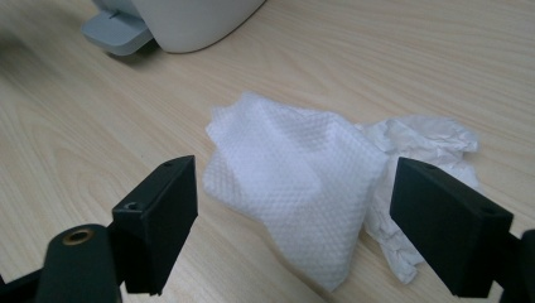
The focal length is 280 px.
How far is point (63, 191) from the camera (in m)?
0.197
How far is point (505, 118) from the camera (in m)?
0.184
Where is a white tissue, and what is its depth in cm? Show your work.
Location: (294, 171)
Opposite edges: (211, 159), (364, 213)
Size in the image = √((364 − 211)² + (213 − 159)²) = 162 px
True size ≈ 9.7 cm
Distance = focal length × true size ÷ size in the image = 280 × 9.7 ÷ 162 = 16.8 cm
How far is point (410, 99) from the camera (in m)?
0.202
